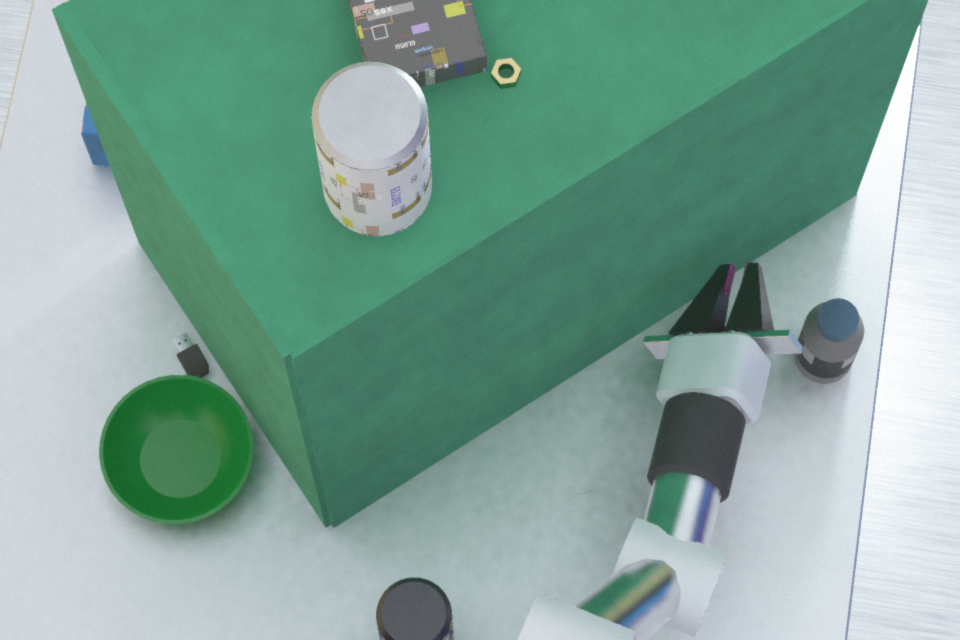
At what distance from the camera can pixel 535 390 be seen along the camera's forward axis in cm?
206.8

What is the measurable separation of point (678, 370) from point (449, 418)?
169mm

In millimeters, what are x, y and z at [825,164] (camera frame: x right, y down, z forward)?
(252, -113, 2001)

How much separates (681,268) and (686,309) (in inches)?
1.20

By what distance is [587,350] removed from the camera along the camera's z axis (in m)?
2.06

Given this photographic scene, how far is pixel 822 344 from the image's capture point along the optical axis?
2026 mm

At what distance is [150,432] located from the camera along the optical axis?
2083 millimetres

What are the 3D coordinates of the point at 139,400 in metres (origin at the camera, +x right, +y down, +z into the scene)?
(-0.257, 0.061, 2.070)

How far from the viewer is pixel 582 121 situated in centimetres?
168.7

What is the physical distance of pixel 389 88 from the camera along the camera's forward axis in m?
1.56

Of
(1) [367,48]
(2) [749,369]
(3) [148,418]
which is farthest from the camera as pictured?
(3) [148,418]

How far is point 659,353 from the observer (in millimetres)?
2025

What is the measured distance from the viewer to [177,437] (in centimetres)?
208.2

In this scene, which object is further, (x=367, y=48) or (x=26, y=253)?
(x=26, y=253)

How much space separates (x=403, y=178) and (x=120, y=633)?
60.0 centimetres

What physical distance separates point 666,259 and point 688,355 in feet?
0.23

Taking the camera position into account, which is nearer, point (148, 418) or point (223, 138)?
point (223, 138)
